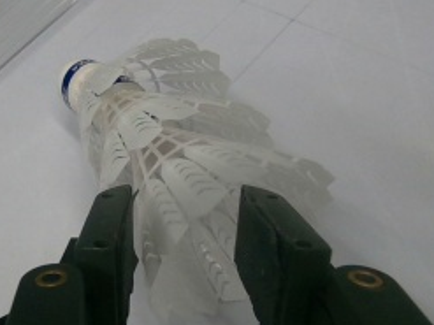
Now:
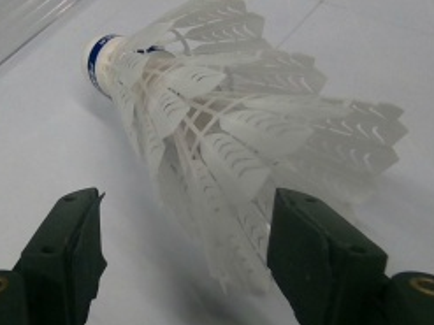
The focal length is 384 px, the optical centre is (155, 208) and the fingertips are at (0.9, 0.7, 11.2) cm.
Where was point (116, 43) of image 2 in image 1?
[87, 70]
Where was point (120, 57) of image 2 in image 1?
[88, 85]
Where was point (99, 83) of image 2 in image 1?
[72, 107]
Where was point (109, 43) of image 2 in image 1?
[81, 69]
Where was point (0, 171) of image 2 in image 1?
out of view
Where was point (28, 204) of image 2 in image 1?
[10, 221]
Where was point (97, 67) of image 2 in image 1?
[70, 92]
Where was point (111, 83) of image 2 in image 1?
[82, 109]
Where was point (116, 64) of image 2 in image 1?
[86, 92]
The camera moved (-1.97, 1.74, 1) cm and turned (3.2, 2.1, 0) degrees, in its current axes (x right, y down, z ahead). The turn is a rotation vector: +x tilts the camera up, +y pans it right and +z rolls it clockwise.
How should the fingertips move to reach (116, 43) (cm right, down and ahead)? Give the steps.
Same point in image 1: (87, 70)
Lens distortion: small
Corrected for the turn = (87, 70) rotated by (-3.2, -2.1, 0) degrees = (74, 93)
Parallax in y = 93 − 43 = 50 px
Pixels from centre = 93 − 208 = -115 px
Depth = (focal length × move down − pixels from centre × move ahead) ÷ parallax = (384 × 1.74 − (-115) × 1) ÷ 50 = (668.16 − (-115)) ÷ 50 = 783.16 ÷ 50 = 15.7 cm
Right of the camera = (x − centre x) × depth ÷ focal length = (116 − 155) × 15.7 ÷ 384 = -1.6 cm
Down from the camera = (y − centre y) × depth ÷ focal length = (43 − 208) × 15.7 ÷ 384 = -6.7 cm
From the fingertips = (right, down, depth) − fingertips = (-1.6, -6.7, 15.7) − (0.9, 0.7, 11.2) = (-2.5, -7.4, 4.5) cm
Between the fingers? no
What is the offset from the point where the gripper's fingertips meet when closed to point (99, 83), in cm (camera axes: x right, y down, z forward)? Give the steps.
Same point in image 1: (72, 107)
Lens distortion: small
Corrected for the turn = (72, 107) rotated by (-3.2, -2.1, 0) degrees = (58, 129)
Parallax in y = 129 − 83 = 46 px
Pixels from centre = 129 − 208 = -79 px
Depth = (focal length × move down − pixels from centre × move ahead) ÷ parallax = (384 × 1.74 − (-79) × 1) ÷ 46 = (668.16 − (-79)) ÷ 46 = 747.16 ÷ 46 = 16.2 cm
Right of the camera = (x − centre x) × depth ÷ focal length = (99 − 155) × 16.2 ÷ 384 = -2.4 cm
Down from the camera = (y − centre y) × depth ÷ focal length = (83 − 208) × 16.2 ÷ 384 = -5.3 cm
From the fingertips = (right, down, depth) − fingertips = (-2.4, -5.3, 16.2) − (0.9, 0.7, 11.2) = (-3.3, -6.0, 5.0) cm
Between the fingers? no
